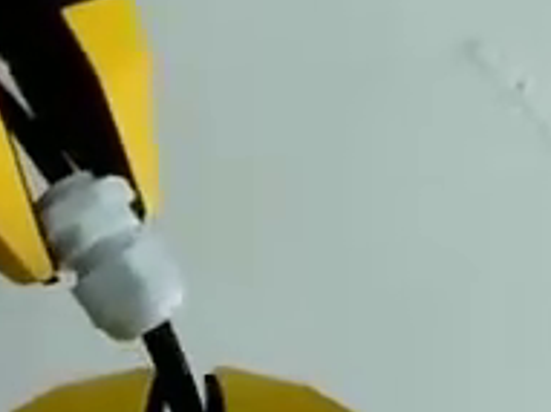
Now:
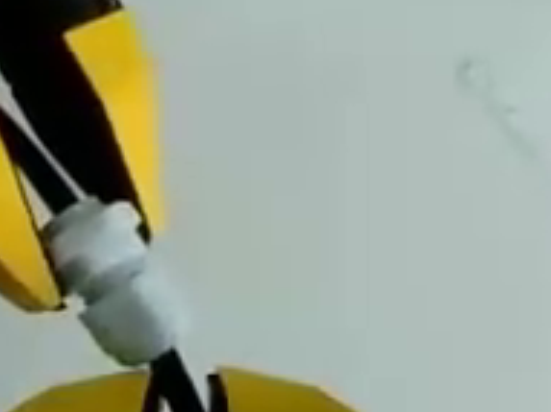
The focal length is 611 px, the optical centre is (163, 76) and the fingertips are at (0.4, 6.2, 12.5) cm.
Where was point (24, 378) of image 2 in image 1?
[31, 372]
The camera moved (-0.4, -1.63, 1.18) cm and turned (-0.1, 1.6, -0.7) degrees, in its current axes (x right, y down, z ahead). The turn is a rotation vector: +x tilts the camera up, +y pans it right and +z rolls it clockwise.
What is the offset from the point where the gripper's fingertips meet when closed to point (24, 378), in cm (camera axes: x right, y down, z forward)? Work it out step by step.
Match in image 1: (31, 372)
Lens distortion: too large to triangulate
Estimated depth ≈ 25.5 cm
Right of the camera ≈ -6.5 cm
Down from the camera ≈ 14.1 cm
From the fingertips = (right, down, depth) - fingertips = (-6.5, 14.1, 25.5) - (0.4, 6.2, 12.5) = (-6.9, 7.9, 13.0) cm
Between the fingers? no
